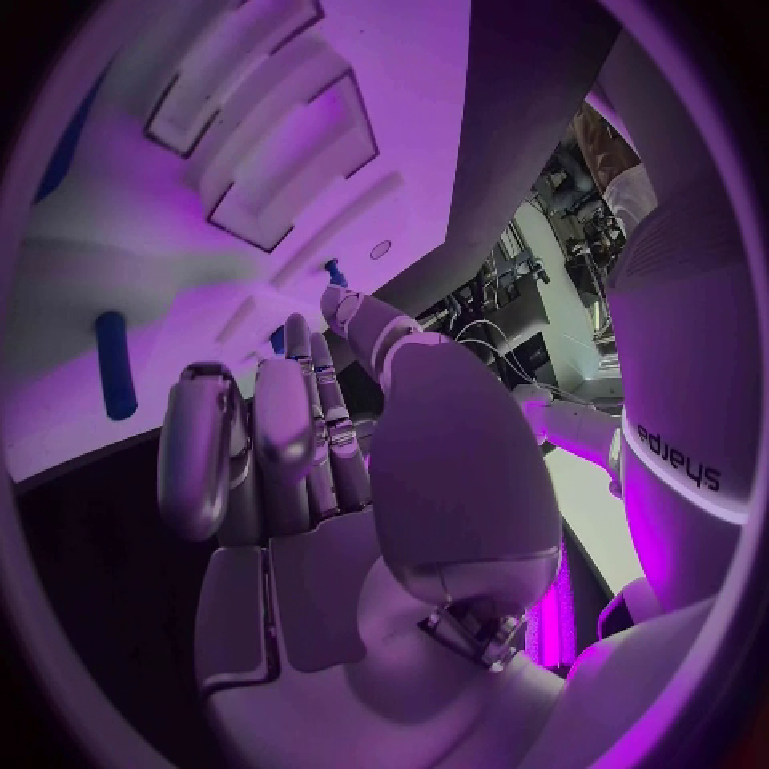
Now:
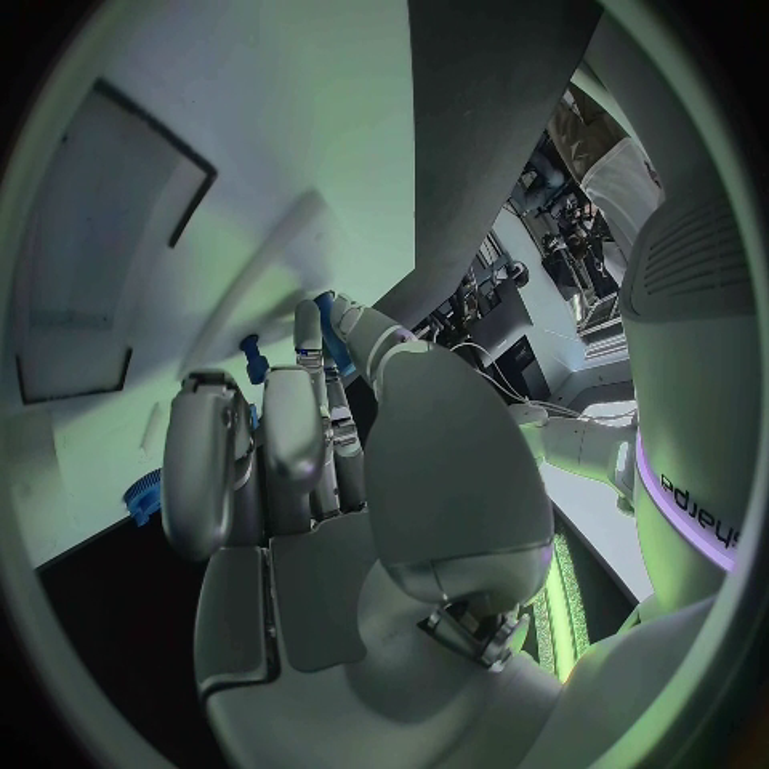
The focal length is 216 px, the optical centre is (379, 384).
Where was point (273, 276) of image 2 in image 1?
[360, 218]
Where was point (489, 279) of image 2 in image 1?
[510, 272]
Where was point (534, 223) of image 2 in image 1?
[560, 224]
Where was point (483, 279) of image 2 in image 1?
[503, 271]
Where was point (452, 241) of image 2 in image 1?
[476, 224]
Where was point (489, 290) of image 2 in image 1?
[509, 283]
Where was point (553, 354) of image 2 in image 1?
[567, 359]
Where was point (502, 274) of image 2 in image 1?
[523, 269]
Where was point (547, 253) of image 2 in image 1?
[570, 257]
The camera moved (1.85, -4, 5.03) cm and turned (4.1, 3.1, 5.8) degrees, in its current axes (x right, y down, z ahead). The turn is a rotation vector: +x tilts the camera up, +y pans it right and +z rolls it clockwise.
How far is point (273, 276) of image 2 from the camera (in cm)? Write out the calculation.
In image 1: (360, 218)
Lens distortion: too large to triangulate
Estimated depth ≈ 8.4 cm
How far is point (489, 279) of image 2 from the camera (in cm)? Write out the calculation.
In image 1: (510, 272)
Lens distortion: too large to triangulate
Estimated depth ≈ 134.8 cm
